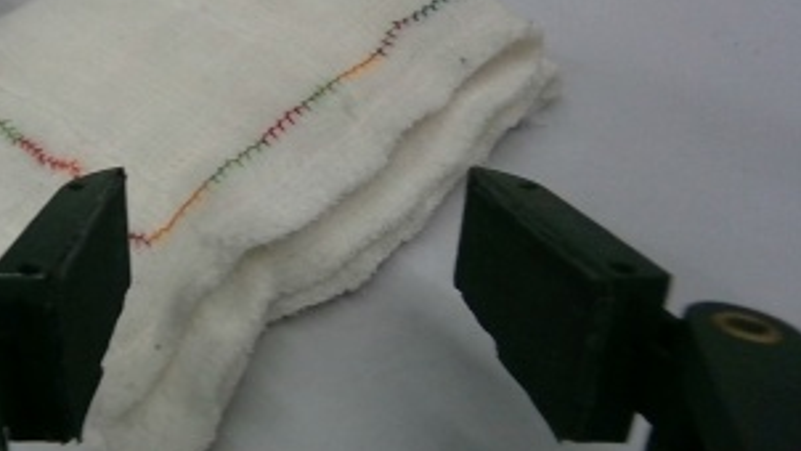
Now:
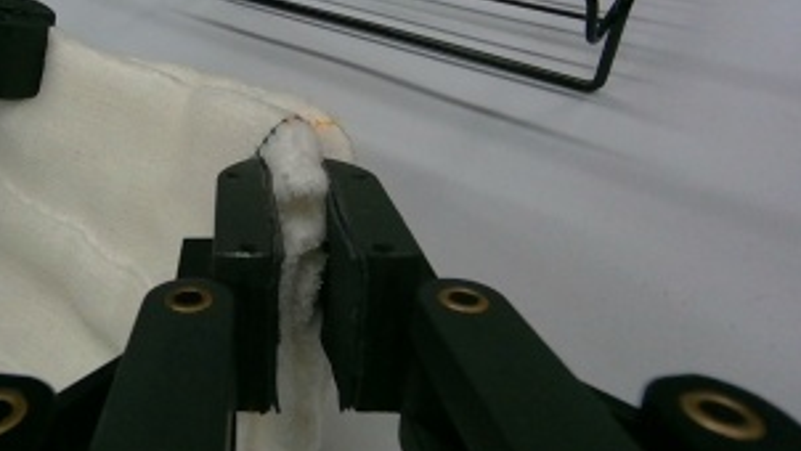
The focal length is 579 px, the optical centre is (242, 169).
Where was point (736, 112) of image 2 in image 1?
out of view
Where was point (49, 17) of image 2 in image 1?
moved
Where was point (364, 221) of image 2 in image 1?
on the gripper
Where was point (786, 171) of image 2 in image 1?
out of view
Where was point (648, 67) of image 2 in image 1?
out of view
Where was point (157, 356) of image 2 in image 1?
on the gripper
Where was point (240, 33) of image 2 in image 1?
out of view
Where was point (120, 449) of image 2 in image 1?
on the gripper
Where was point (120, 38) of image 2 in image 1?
out of view
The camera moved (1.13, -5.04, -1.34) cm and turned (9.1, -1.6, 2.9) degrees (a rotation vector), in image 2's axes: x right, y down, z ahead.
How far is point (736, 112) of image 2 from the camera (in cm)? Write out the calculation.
Same point in image 1: out of view, so can't triangulate
Estimated depth ≈ 19.5 cm
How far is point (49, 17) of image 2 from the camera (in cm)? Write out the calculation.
Same point in image 1: it moved, so can't triangulate
Estimated depth ≈ 16.6 cm
